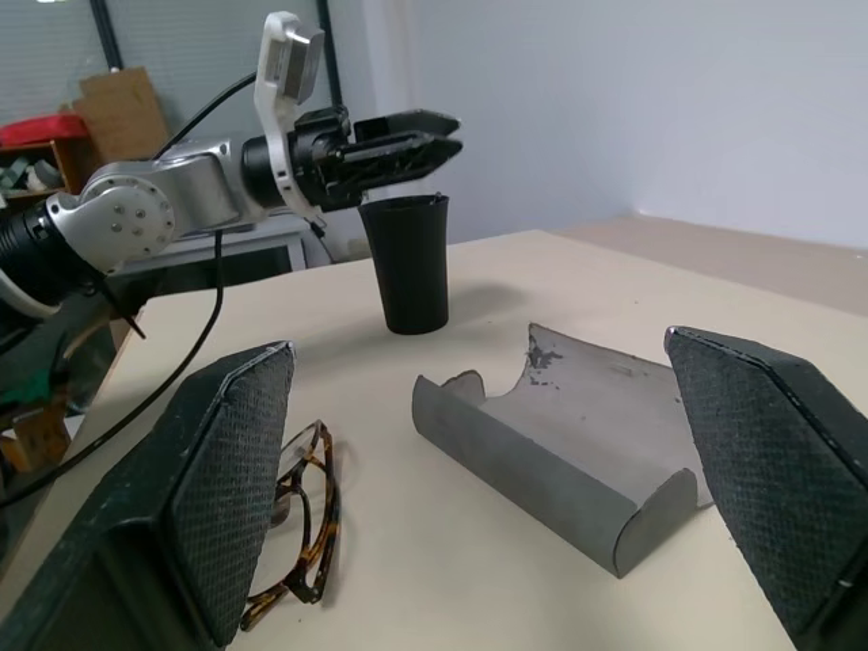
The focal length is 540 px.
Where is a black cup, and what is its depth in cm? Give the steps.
Location: (414, 311)
Edges: (375, 267), (446, 263)
Span in pixels = √((446 - 375)² + (267 - 263)²) = 71 px
Real span ≈ 6.3 cm
Depth = focal length · real span / span in pixels = 540 · 6.3 / 71 = 47.9 cm
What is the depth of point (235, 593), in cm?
7.1
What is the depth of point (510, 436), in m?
0.26
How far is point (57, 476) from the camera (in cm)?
32.5
